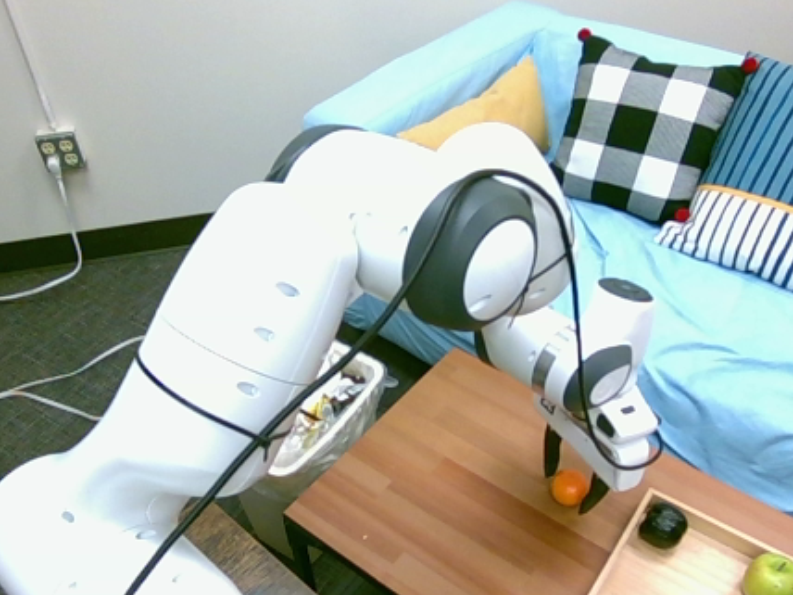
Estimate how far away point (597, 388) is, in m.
0.826
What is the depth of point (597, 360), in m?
0.813
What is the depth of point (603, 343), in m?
0.826
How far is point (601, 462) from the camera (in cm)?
95.9
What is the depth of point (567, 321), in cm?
85.7
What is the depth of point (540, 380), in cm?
84.6
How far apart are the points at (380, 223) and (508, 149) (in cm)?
13.9
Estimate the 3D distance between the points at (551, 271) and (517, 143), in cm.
11.3
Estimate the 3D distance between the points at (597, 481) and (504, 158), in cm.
56.0
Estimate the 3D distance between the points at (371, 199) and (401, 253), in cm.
4.5
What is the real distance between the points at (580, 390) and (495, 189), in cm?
39.5
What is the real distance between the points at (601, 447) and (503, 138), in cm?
51.1
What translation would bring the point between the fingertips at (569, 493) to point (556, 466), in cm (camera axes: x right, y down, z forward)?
-1.5, -3.9, 1.8
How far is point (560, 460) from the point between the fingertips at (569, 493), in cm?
5.1
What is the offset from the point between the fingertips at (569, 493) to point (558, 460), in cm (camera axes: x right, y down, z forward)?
-1.4, -4.8, 1.1
